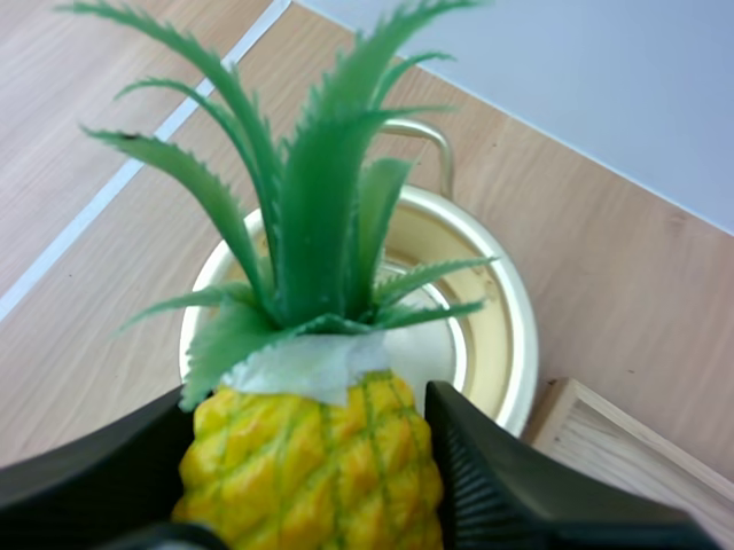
How do the surface at (567,440) and the surface at (435,185) compare, which is closer to the camera?
Answer:
The surface at (567,440)
Which object has the greater depth, the surface at (508,394) or the surface at (432,185)?
Answer:
The surface at (432,185)
Is the surface at (553,182) less than 700 mm away from where the picture was taken?
Answer:
Yes
Give me the range from the camera to the surface at (556,178).
Answer:
303 mm
How far is the surface at (83,133) from me, looking through this camera?
Answer:
324 mm
